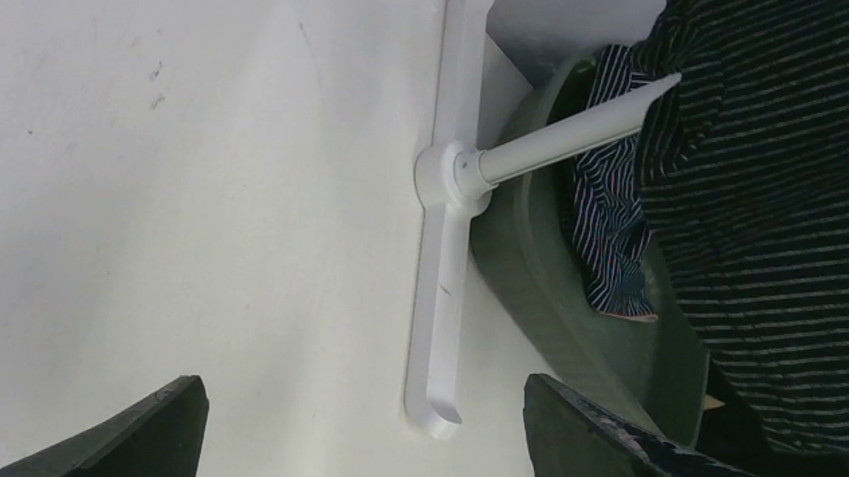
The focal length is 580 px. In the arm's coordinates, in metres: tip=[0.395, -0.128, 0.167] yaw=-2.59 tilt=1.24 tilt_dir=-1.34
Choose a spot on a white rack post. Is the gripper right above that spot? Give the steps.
White rack post: at (460, 173)
Spot straight below the gripper: (133, 416)
Offset right in the picture ≈ 0.196 m
Offset up in the picture ≈ 0.172 m
Picture right, in the arm's axes = (cos(yaw), sin(yaw)) = (cos(-2.59), sin(-2.59)) = (-0.852, -0.524)
Picture up, in the arm's axes = (-sin(yaw), cos(yaw)) = (0.524, -0.852)
Move = offset right · picture right + offset up · picture up = 0.196 · (-0.852, -0.524) + 0.172 · (0.524, -0.852) = (-0.077, -0.249) m
New position = tip + move = (0.395, -0.128) + (-0.077, -0.249) = (0.318, -0.377) m
Length of the move = √((-0.077)² + (-0.249)²) = 0.261 m
Lined up (within 0.02 m)? 0.261 ≥ 0.02, so no
